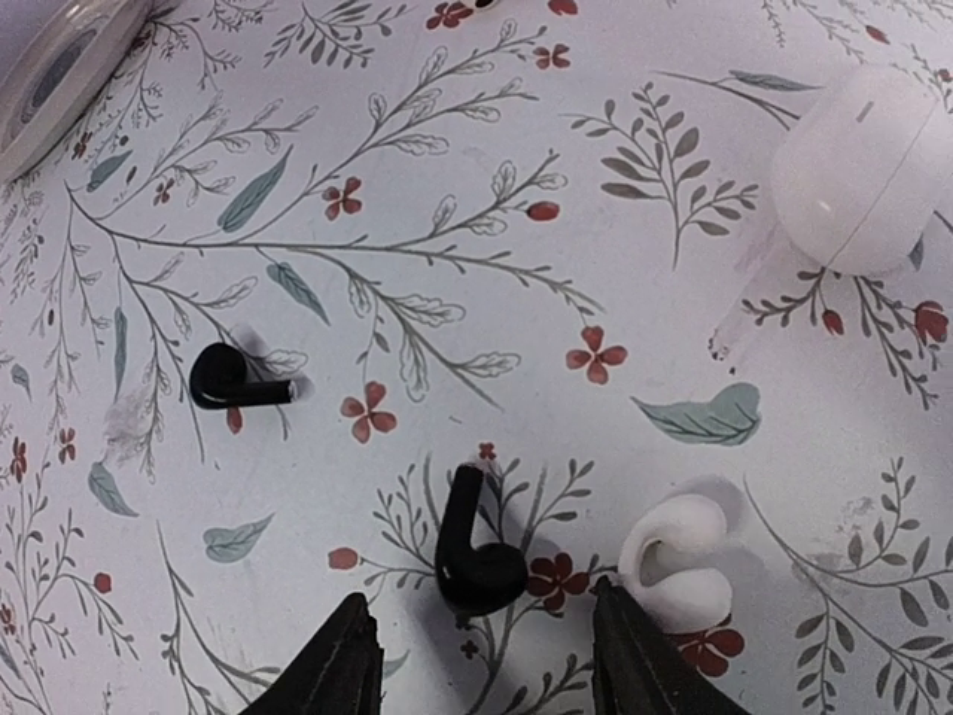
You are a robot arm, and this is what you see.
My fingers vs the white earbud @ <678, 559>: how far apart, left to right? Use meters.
0.040 right
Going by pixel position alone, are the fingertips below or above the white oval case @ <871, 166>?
below
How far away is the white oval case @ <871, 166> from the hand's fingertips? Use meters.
0.125
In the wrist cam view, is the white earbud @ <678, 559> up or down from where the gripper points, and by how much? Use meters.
0.009 up
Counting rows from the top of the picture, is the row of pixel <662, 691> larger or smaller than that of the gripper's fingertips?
larger
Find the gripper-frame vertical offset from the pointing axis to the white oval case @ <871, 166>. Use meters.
0.089 up
